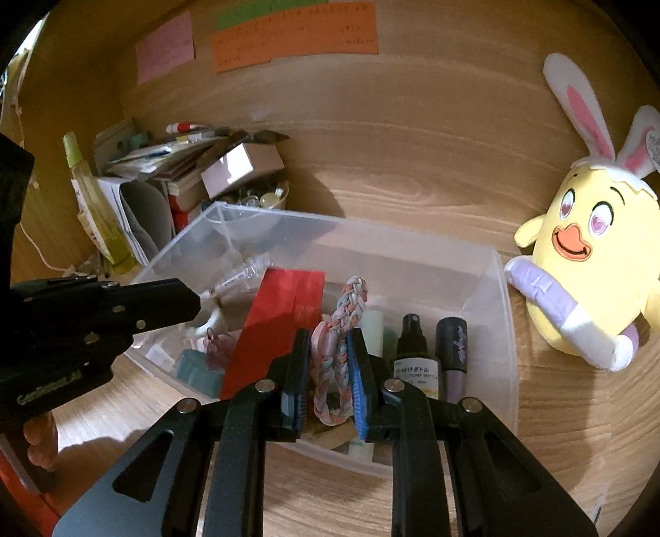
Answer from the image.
I'm wondering how far pixel (423,193) is from pixel (140,361). [inches] 11.9
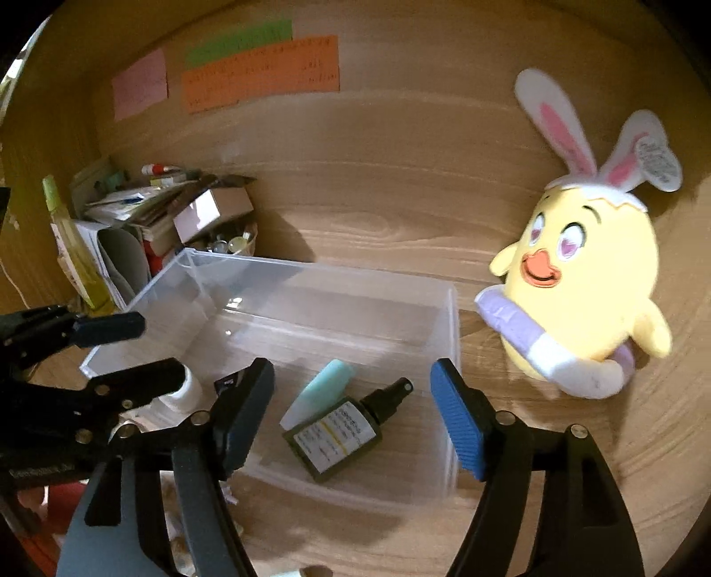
I'm wondering how far pixel (208,483) is from pixel (273,85). [inches] 12.7
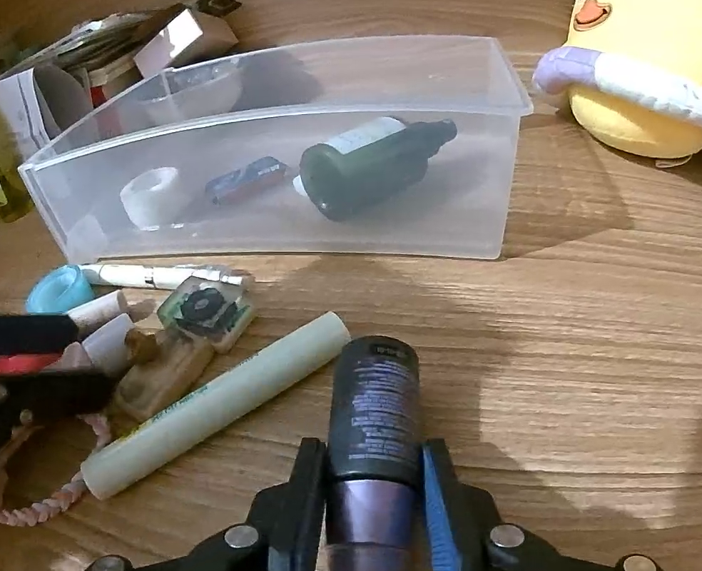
I'm wondering how far pixel (561,301) is from pixel (358,360). [inches] 3.8
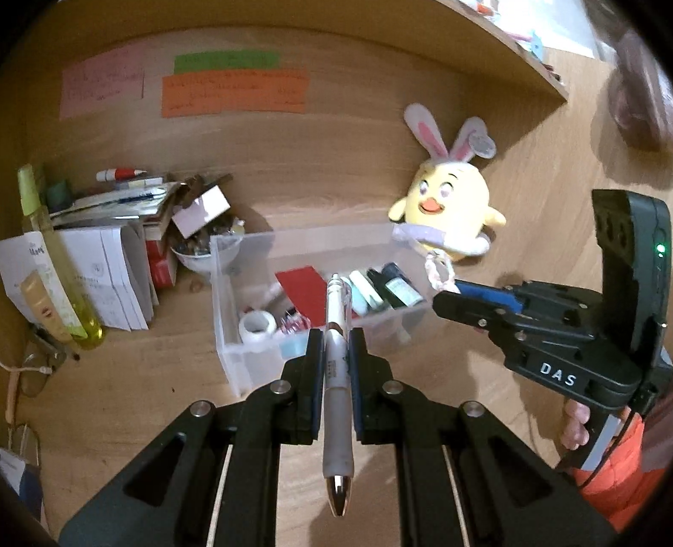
I'm wondering how far pixel (180,169) is from pixel (283,66). [inches] 8.1
